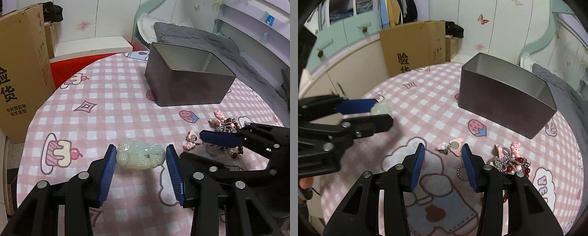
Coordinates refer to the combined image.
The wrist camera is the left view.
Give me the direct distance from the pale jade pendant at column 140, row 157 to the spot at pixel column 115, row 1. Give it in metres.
The spot at pixel column 115, row 1 lies at a distance from the pale jade pendant at column 140, row 157 of about 1.353 m.
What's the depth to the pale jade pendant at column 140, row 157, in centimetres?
The pale jade pendant at column 140, row 157 has a depth from the camera of 11.7 cm.
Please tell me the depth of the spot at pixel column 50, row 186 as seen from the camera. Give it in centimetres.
From the lens, the spot at pixel column 50, row 186 is about 6.3 cm away.
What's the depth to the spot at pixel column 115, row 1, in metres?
The spot at pixel column 115, row 1 appears at a camera distance of 0.943 m.
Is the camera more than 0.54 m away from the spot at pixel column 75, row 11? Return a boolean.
True
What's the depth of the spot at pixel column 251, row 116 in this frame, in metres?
Looking through the camera, the spot at pixel column 251, row 116 is about 0.256 m away.
